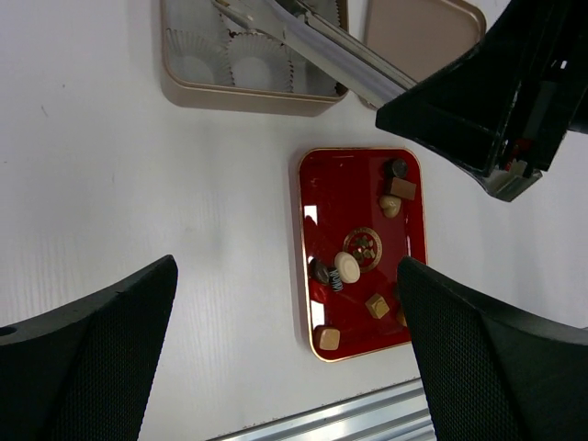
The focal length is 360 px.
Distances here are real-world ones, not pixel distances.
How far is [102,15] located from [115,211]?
0.19m

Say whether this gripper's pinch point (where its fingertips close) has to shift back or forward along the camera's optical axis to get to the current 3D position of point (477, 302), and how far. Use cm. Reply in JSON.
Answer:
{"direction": "back", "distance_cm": 5.4}

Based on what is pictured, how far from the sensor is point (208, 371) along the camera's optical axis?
0.37 m

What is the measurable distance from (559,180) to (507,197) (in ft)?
1.55

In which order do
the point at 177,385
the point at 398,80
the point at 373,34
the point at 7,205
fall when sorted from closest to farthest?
the point at 398,80 → the point at 7,205 → the point at 177,385 → the point at 373,34

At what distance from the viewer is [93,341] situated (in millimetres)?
86

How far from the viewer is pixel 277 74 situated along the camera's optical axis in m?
0.39

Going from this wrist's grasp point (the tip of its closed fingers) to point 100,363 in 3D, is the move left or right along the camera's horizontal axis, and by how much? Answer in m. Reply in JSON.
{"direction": "left", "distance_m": 0.046}

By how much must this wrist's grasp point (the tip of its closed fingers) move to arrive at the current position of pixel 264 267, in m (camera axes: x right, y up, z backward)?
(-0.030, -0.031, -0.243)

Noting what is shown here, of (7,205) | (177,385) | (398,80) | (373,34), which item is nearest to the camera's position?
(398,80)

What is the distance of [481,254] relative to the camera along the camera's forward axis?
1.668 ft

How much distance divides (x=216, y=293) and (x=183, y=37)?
253mm

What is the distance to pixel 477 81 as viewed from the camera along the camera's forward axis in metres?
0.18

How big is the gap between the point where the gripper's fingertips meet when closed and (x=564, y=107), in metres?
0.13

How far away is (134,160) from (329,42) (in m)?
0.22

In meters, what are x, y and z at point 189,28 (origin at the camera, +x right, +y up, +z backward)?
(-0.106, 0.195, -0.361)

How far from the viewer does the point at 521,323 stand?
0.263 feet

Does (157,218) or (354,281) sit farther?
(354,281)

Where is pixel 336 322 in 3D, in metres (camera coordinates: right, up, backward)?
(0.049, -0.116, -0.421)

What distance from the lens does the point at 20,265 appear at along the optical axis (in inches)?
12.26

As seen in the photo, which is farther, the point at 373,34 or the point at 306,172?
the point at 373,34

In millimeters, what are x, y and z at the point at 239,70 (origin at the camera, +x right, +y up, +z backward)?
(-59, 161, -380)

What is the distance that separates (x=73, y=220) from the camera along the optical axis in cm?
32.6

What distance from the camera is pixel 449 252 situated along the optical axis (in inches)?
19.20

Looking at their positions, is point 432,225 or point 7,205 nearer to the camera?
point 7,205

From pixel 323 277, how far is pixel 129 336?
312 mm

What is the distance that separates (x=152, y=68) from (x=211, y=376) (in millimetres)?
316
